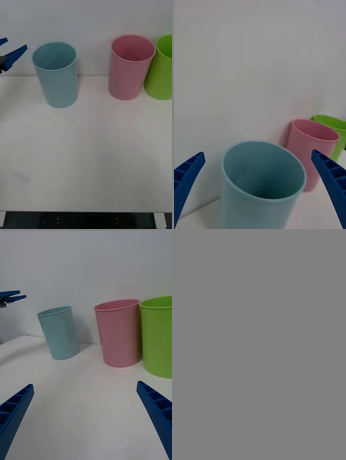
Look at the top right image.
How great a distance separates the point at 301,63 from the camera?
0.464 m

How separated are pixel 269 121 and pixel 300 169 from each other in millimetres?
199

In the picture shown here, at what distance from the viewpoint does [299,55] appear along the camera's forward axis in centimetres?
44.2

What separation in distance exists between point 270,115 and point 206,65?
0.246 meters

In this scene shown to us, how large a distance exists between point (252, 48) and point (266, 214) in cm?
33.0

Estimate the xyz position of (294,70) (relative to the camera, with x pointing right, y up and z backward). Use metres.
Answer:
(0.114, 0.144, -0.453)

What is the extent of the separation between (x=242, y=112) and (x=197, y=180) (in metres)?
0.208

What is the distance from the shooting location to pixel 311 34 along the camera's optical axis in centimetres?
44.6

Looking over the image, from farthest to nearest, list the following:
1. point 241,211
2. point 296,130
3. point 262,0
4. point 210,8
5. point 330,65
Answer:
point 330,65, point 296,130, point 262,0, point 210,8, point 241,211

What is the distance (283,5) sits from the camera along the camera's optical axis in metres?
0.345

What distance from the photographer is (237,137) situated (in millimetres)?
391

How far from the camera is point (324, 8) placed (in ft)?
1.468

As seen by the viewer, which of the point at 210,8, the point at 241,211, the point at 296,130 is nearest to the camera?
the point at 241,211

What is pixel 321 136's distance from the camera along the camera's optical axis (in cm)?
55.6

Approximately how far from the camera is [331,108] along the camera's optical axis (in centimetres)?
74.7

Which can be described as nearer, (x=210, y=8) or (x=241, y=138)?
(x=210, y=8)

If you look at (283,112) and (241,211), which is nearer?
(241,211)

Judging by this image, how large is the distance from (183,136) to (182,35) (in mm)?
189

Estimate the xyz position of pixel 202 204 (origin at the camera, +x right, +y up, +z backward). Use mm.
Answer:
(-161, -254, -395)

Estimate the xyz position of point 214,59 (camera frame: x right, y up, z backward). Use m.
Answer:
(-0.089, 0.112, -0.281)

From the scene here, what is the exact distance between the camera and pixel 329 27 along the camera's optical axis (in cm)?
49.7

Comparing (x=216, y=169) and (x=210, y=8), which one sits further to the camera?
(x=216, y=169)

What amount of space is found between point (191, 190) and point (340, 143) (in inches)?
21.63
